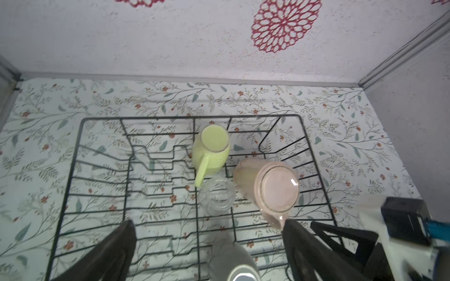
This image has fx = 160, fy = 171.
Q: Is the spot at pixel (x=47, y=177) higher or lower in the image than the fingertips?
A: In the image, the spot at pixel (x=47, y=177) appears higher than the fingertips.
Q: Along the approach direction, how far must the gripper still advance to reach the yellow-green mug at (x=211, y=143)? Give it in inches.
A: 7.3 inches forward.
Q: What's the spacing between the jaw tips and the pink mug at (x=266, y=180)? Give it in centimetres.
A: About 17.7 centimetres.
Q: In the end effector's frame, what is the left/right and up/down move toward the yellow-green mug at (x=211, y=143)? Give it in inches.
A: Shift 0.2 inches to the left and 1.8 inches down.
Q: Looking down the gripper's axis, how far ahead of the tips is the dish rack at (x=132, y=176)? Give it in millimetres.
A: Something like 228 millimetres.
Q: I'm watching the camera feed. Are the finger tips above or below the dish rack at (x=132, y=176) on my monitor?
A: In the picture, the finger tips are below the dish rack at (x=132, y=176).
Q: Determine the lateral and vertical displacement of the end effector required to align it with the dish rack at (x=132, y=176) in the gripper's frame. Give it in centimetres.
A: Aligning the claw with the dish rack at (x=132, y=176) in the gripper's own frame takes 19.0 centimetres to the left and 14.9 centimetres down.
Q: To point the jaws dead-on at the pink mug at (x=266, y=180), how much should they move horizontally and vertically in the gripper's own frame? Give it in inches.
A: The in-plane displacement from the gripper axis to the pink mug at (x=266, y=180) amounts to 3.3 inches to the right and 3.2 inches down.
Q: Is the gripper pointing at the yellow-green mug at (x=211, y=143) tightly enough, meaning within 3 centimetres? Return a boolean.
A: False
